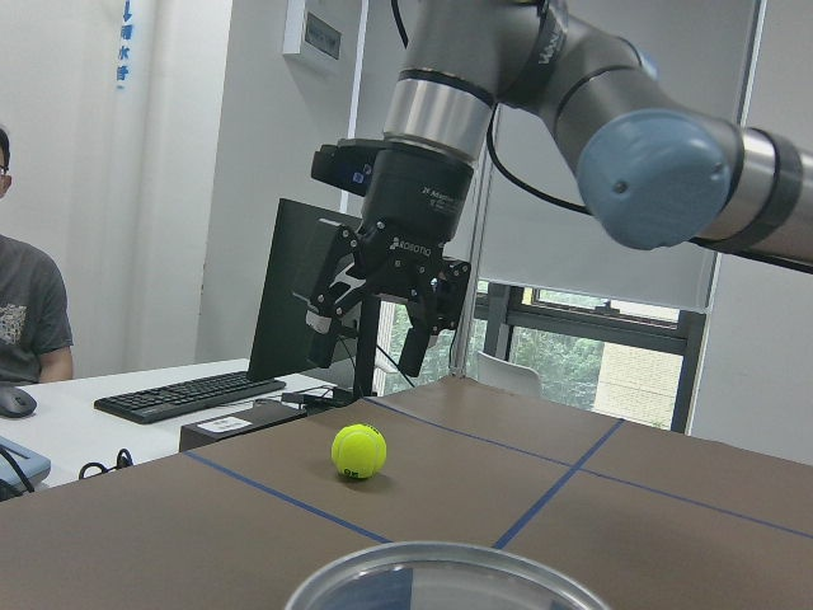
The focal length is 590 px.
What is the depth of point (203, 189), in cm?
219.3
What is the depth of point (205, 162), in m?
2.19
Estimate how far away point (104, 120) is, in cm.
228.0
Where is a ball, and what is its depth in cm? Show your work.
Pixel: (360, 445)
Opposite edges: (358, 423), (358, 478)
Apparent size = 478 - 423 = 55 px
Real size ≈ 6.6 cm
Depth = focal length · real size / apparent size = 590 · 6.6 / 55 = 70.8 cm
